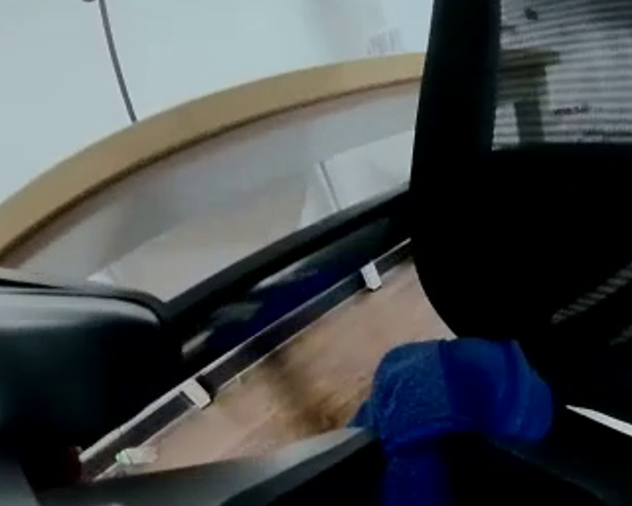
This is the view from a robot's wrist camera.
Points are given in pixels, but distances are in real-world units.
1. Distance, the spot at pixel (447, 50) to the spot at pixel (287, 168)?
About 16.1 centimetres, straight-line.
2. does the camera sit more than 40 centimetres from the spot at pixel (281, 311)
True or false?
false
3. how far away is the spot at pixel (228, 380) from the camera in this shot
The depth is 127.8 centimetres.
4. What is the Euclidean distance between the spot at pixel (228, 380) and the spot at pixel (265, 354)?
That's roughly 19.6 centimetres.
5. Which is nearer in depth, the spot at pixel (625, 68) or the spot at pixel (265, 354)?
The spot at pixel (625, 68) is the nearer one.
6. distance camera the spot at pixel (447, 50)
Its depth is about 13.5 centimetres.
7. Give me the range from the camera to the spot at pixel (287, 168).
I'd say 26.4 centimetres.
